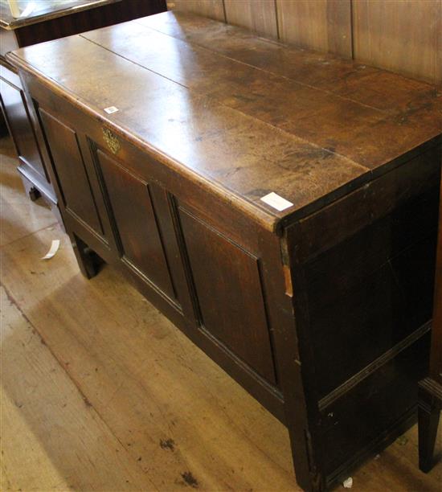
[INFO] length of the rectangular wood panel at (x=228, y=293): 0.41 m
